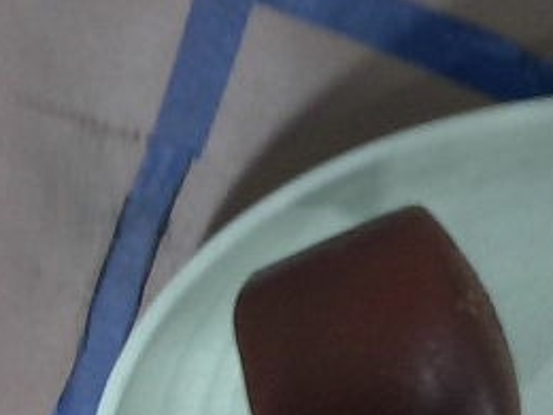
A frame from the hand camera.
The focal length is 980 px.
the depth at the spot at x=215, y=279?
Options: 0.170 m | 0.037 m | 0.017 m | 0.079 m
0.170 m
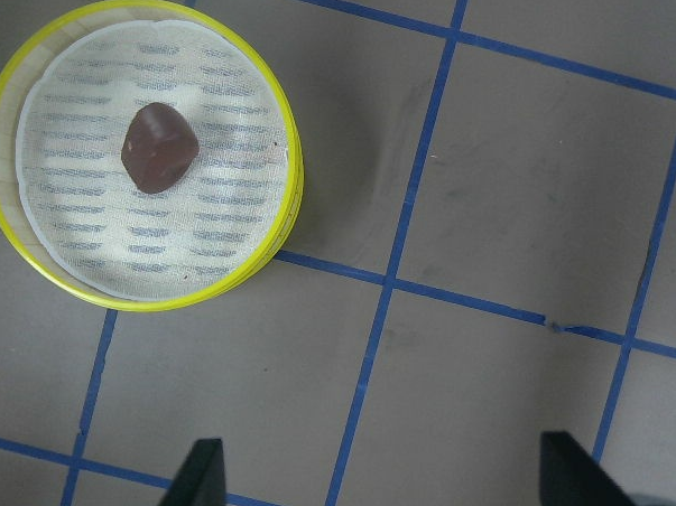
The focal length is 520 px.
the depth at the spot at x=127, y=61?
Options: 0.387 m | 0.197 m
0.387 m
